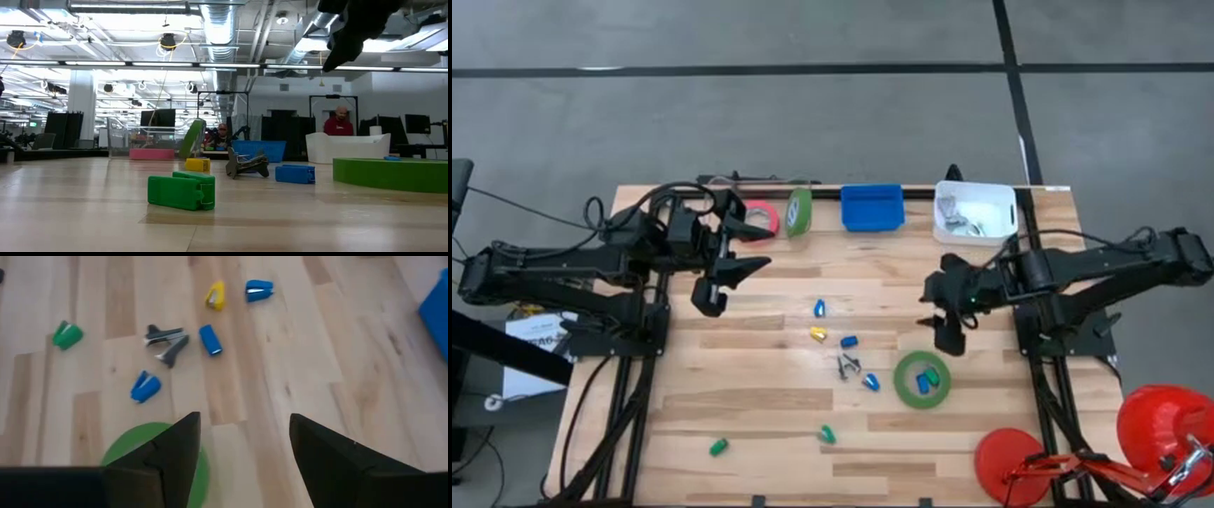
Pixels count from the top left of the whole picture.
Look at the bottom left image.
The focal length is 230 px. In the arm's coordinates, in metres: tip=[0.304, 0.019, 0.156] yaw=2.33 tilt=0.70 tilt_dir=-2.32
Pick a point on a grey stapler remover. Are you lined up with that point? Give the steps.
Grey stapler remover: pixel (166, 337)
Where the gripper would land if lowered straight down: (240, 446)
Error right in the image ≈ -0.096 m
Error up in the image ≈ 0.137 m
Image right, in the arm's axes = (cos(yaw), sin(yaw)) = (cos(2.33), sin(2.33)) = (-0.688, 0.725)
Image up, in the arm's axes = (-sin(yaw), cos(yaw)) = (-0.725, -0.688)
Move = error right * image right + error up * image up = -0.096 * (-0.688, 0.725) + 0.137 * (-0.725, -0.688) = (-0.033, -0.164) m
Goal = tip + move = (0.304, 0.019) + (-0.033, -0.164) = (0.271, -0.145) m
Length of the move = sqrt((-0.033)^2 + (-0.164)^2) = 0.167 m
Lined up (within 0.02 m)? 0.167 >= 0.02, so no
